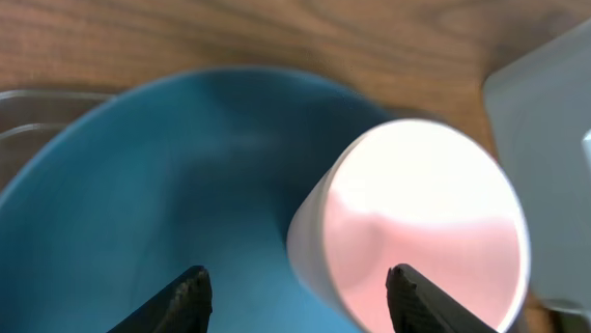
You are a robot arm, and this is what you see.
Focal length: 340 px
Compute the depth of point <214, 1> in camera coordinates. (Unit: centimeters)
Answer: I'd estimate 22 centimeters.
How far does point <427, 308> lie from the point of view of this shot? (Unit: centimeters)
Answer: The depth is 7 centimeters.
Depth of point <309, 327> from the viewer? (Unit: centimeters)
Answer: 17 centimeters, roughly.
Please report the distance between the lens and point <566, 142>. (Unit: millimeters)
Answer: 200 millimeters or so.
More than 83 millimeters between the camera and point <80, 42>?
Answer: Yes
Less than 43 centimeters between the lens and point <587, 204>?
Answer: Yes
